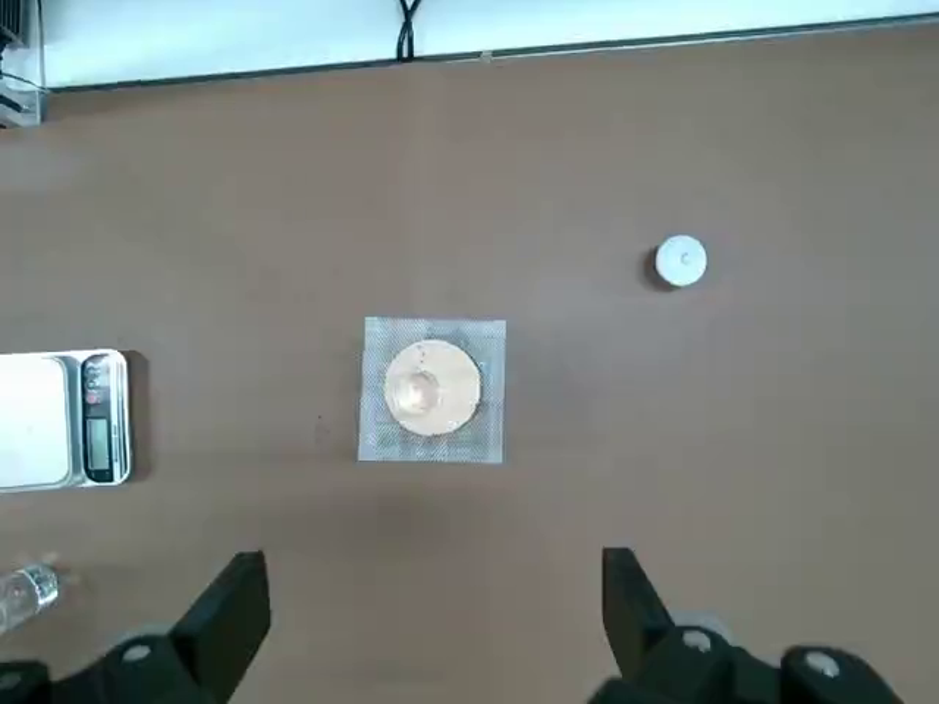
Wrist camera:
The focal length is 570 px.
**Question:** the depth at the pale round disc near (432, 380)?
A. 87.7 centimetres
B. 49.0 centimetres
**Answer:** B

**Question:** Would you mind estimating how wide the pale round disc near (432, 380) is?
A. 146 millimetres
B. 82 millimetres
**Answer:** B

